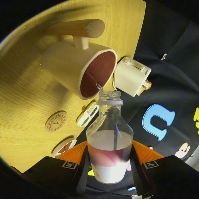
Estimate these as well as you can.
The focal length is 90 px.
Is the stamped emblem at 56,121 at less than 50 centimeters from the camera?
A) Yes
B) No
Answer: A) Yes
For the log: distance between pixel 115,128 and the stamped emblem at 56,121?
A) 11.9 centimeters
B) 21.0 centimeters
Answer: B) 21.0 centimeters
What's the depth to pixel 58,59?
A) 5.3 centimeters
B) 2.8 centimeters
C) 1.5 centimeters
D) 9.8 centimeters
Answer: D) 9.8 centimeters
